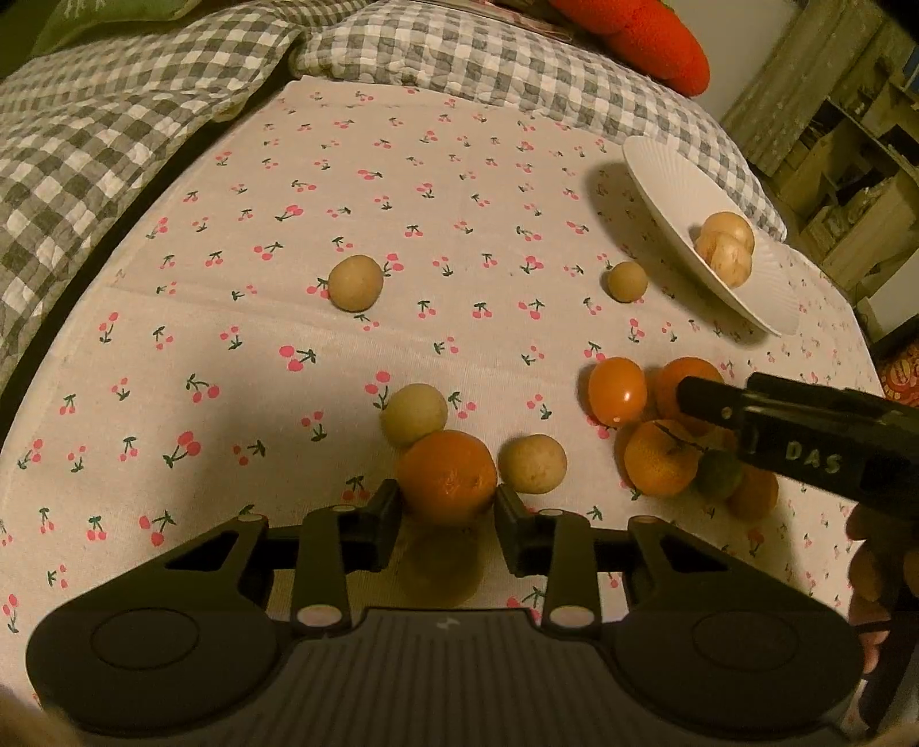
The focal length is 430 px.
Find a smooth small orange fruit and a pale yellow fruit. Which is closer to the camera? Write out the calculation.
Smooth small orange fruit: at (448, 476), depth ≈ 14.1 cm
Pale yellow fruit: at (355, 281), depth ≈ 19.5 cm
Comparison: 14.1 < 19.5
Closer: smooth small orange fruit
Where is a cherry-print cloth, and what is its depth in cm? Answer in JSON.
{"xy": [205, 385], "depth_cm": 17.4}
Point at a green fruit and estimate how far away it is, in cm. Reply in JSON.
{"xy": [719, 476], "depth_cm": 19.1}
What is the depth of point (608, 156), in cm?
35.6
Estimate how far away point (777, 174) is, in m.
1.595
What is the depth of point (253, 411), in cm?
17.5
